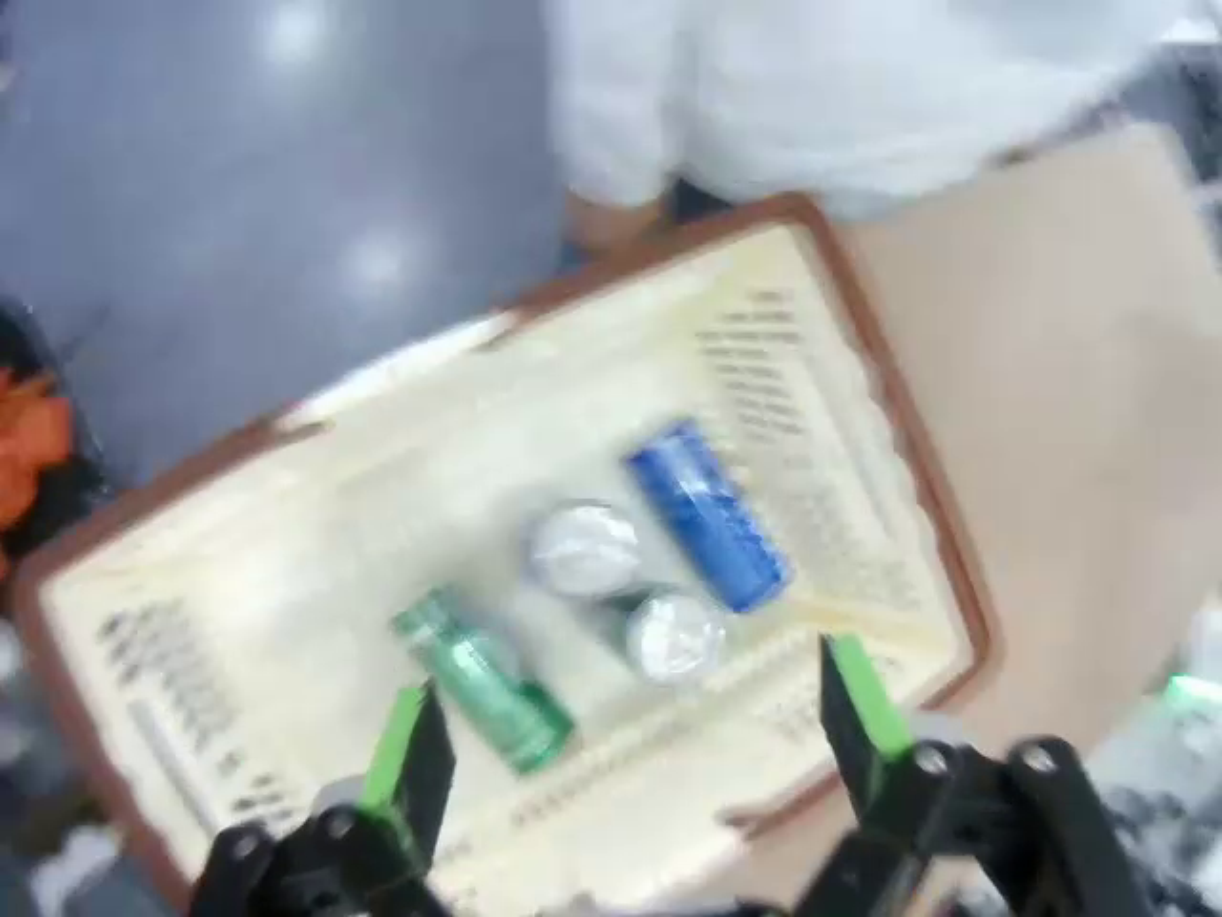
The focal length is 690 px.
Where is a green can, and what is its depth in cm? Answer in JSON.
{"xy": [506, 705], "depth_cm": 38.2}
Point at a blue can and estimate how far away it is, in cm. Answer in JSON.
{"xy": [676, 469], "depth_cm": 42.2}
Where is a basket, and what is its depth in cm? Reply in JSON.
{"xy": [205, 625], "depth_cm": 37.9}
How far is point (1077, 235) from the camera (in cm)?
64.1
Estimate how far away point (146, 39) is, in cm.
106.3
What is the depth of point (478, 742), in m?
0.420
